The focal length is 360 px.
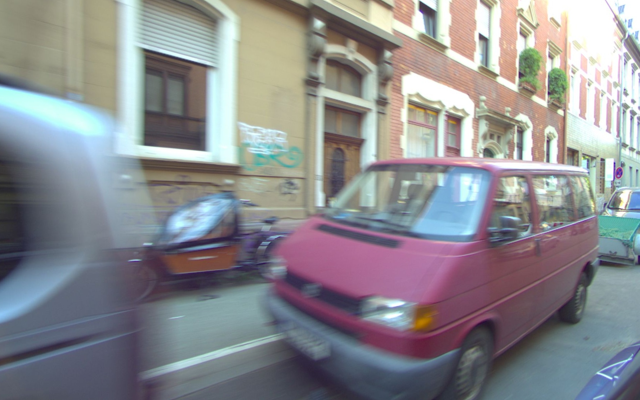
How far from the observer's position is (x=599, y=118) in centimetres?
2002

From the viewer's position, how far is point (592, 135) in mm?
19040

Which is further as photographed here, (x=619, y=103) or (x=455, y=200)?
(x=619, y=103)

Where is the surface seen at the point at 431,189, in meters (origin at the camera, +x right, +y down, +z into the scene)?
(1.29, -0.12, 4.17)

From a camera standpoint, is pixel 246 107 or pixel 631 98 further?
pixel 631 98

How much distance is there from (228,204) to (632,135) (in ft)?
107

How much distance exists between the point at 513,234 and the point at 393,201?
1.36 meters

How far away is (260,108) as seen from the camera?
19.0 feet

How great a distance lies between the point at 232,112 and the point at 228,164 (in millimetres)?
789

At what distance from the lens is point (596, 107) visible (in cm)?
1954

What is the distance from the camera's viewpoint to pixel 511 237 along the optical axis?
13.0ft

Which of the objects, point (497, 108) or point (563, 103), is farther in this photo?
point (563, 103)

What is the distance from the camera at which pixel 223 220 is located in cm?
504

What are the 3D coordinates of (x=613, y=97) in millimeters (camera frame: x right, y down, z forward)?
(18119, -6126, 22049)

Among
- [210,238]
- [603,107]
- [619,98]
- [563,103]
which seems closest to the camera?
[210,238]

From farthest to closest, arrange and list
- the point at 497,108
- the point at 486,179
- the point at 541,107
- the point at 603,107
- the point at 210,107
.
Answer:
the point at 603,107
the point at 541,107
the point at 497,108
the point at 210,107
the point at 486,179

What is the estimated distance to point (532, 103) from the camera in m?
13.4

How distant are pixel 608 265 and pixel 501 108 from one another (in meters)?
5.65

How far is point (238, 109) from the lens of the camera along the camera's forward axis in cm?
553

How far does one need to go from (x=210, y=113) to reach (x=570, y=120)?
55.5ft

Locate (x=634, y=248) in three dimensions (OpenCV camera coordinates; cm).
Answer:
(713, 106, 814)

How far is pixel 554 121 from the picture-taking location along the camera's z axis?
49.5 feet

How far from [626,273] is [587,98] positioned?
14973 millimetres
